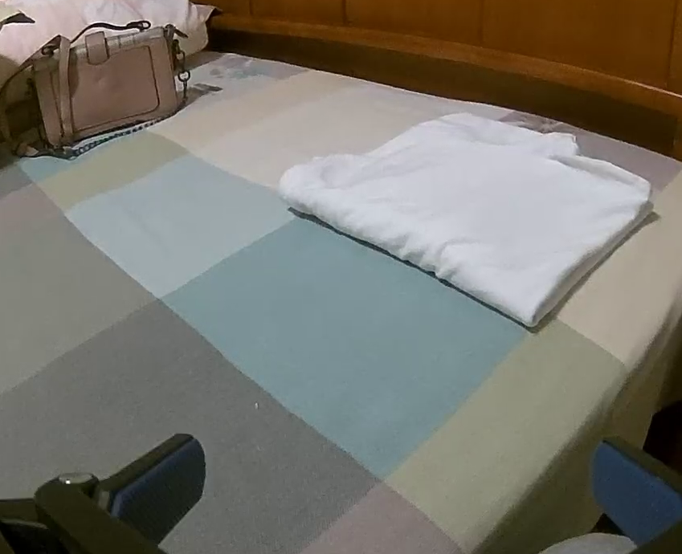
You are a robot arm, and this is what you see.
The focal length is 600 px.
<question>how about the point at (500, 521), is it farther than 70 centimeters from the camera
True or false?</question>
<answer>false</answer>
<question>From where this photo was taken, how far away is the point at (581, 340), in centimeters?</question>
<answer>36.8</answer>
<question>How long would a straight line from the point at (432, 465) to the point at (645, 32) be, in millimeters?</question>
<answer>524</answer>
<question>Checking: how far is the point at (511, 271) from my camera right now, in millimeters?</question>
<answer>416</answer>
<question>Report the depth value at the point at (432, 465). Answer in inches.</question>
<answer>11.9</answer>
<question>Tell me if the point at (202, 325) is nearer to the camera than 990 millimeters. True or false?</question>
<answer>true</answer>
